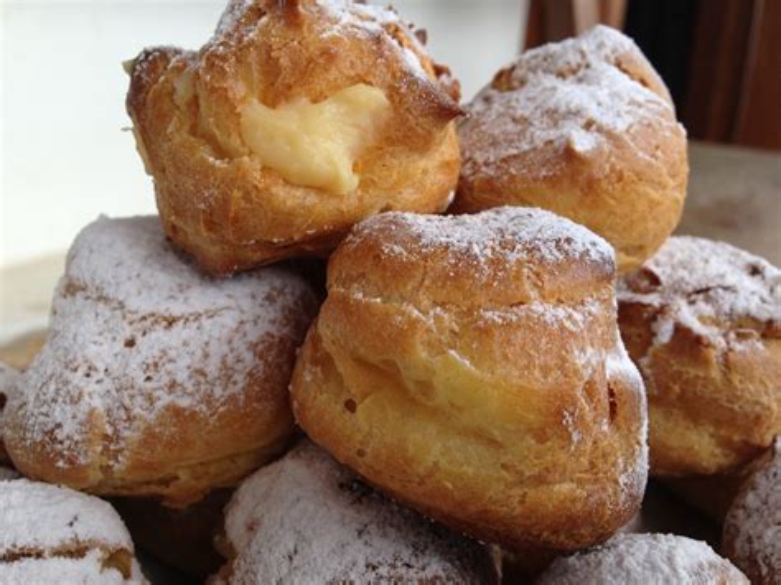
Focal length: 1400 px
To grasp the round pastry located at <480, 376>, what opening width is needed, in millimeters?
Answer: The real-world width of the round pastry located at <480, 376> is close to 63 mm.
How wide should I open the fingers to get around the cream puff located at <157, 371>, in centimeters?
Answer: The physical width of the cream puff located at <157, 371> comes out to 6.1 cm.
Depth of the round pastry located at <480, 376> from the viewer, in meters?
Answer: The range from the camera to the round pastry located at <480, 376> is 0.214 m.
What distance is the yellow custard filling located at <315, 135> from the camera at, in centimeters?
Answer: In camera coordinates, the yellow custard filling located at <315, 135> has a depth of 23.4 cm.
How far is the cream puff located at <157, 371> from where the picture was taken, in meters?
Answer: The cream puff located at <157, 371> sits 0.245 m from the camera.
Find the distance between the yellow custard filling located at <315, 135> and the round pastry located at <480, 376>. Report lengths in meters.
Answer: Between the yellow custard filling located at <315, 135> and the round pastry located at <480, 376>, the distance is 0.051 m.
